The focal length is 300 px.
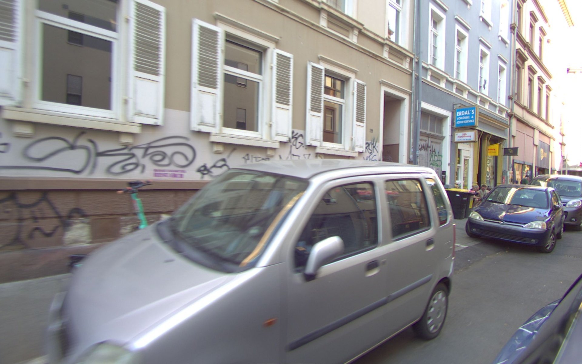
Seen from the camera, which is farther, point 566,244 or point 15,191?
point 566,244

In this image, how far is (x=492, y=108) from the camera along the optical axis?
14400mm

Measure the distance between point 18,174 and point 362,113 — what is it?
7.05 meters

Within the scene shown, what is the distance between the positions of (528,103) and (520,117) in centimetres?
195

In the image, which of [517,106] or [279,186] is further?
[517,106]

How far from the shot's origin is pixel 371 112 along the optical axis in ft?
27.7

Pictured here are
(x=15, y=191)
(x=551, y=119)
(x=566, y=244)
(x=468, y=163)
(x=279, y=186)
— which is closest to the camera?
(x=279, y=186)

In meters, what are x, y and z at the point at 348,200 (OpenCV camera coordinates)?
(0.83, 0.29, 4.12)

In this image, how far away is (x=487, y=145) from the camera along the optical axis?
1429 cm

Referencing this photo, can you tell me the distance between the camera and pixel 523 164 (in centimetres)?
1879

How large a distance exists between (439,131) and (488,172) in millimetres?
4893

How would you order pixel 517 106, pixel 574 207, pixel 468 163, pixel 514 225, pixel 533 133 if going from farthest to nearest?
pixel 533 133 > pixel 517 106 > pixel 468 163 > pixel 574 207 > pixel 514 225

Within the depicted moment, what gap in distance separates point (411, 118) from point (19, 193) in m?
9.74

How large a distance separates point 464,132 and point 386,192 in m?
10.9

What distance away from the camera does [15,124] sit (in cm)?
373

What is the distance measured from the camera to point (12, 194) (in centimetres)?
368

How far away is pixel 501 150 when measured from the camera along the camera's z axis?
14038 millimetres

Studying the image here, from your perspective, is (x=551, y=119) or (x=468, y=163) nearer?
(x=468, y=163)

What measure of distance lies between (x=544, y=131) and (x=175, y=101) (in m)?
26.4

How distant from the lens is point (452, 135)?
11.6 meters

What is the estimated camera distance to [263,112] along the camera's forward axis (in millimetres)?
6289

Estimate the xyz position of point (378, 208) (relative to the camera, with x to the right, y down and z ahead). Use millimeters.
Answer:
(1164, 369, 3835)

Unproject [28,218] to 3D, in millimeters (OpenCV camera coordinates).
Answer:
(-3275, 483, 3811)
